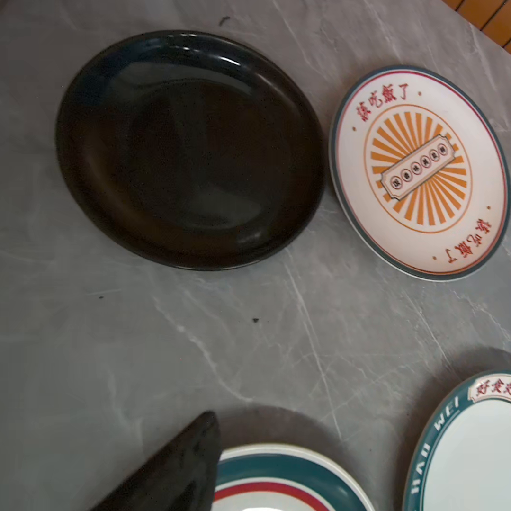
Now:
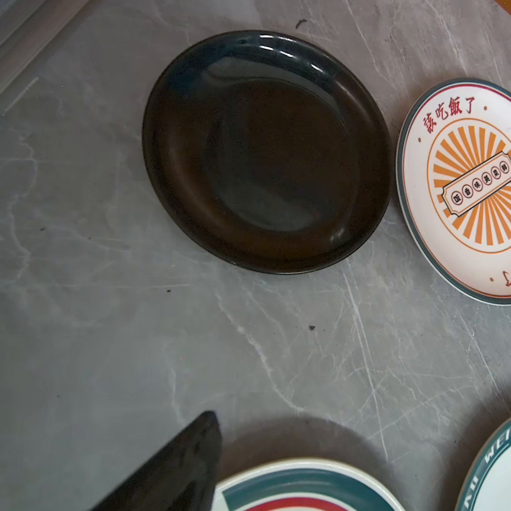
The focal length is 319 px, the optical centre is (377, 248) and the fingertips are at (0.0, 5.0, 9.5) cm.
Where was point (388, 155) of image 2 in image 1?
[321, 145]
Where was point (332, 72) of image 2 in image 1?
[254, 66]
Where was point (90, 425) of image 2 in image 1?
[26, 438]
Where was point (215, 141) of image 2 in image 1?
[135, 144]
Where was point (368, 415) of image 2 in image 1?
[319, 398]
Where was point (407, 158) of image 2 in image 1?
[342, 147]
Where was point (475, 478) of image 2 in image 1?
[426, 445]
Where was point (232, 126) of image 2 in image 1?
[153, 129]
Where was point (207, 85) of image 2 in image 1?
[121, 91]
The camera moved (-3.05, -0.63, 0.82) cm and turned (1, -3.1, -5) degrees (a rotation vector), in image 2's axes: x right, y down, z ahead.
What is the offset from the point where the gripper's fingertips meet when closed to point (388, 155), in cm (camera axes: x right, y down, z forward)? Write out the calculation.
Same point in image 1: (321, 145)
Lens distortion: small
With the camera's turn undone = (321, 145) rotated by (-1, 3.1, 5) degrees = (348, 148)
Shift in x = 348 - 388 = -40 px
Pixels from centre = 348 - 377 = -29 px
Depth = (focal length × move right - pixels from centre × move ahead) / shift = (319 × (-3.05) - (-29) × 0.82) / (-40) = (-972.95 - (-23.78)) / (-40) = -949.17 / (-40) = 23.7 cm
Right of the camera ≈ 0.8 cm
Down from the camera ≈ -6.5 cm
Offset = (right, down, depth) - fingertips = (0.8, -6.5, 23.7) - (0.0, 5.0, 9.5) = (0.8, -11.5, 14.2) cm
Between the fingers? no
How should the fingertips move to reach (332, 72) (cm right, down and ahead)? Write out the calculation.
Same point in image 1: (254, 66)
Lens distortion: small
With the camera's turn undone = (254, 66) rotated by (-1, 3.1, 5) degrees = (290, 67)
Shift in x = 290 - 332 = -42 px
Pixels from centre = 290 - 377 = -87 px
Depth = (focal length × move right - pixels from centre × move ahead) / shift = (319 × (-3.05) - (-87) × 0.82) / (-42) = (-972.95 - (-71.34)) / (-42) = -901.61 / (-42) = 21.5 cm
Right of the camera ≈ -3.0 cm
Down from the camera ≈ -11.1 cm
Offset = (right, down, depth) - fingertips = (-3.0, -11.1, 21.5) - (0.0, 5.0, 9.5) = (-3.0, -16.1, 12.0) cm
Between the fingers? no
